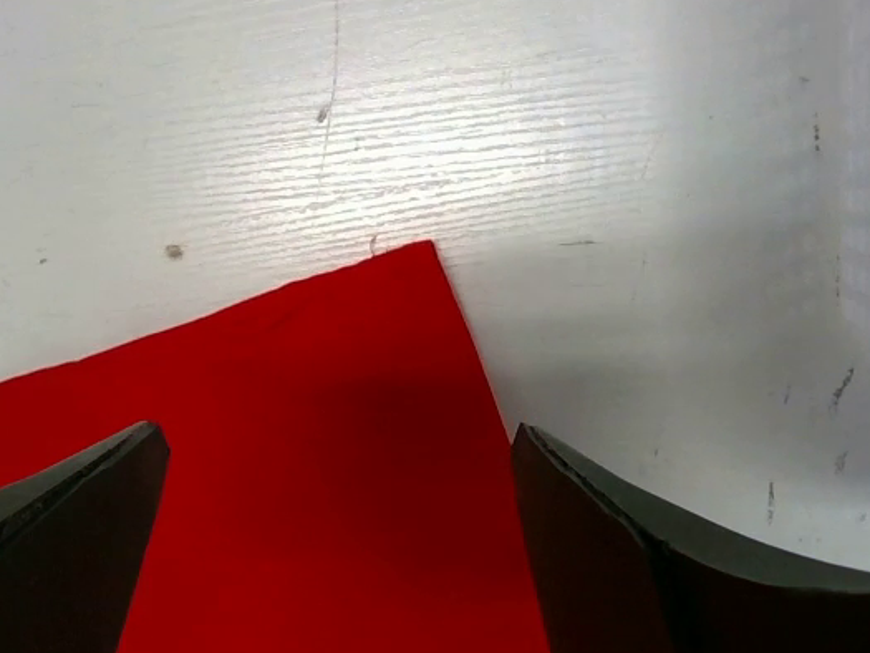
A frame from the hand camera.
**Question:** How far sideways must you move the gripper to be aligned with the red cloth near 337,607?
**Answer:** 0.5 cm left.

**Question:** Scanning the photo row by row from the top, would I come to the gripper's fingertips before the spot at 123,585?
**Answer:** Yes.

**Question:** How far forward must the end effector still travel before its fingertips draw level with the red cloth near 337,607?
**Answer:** 0.8 cm.

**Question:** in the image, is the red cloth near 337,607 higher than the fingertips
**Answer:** No.

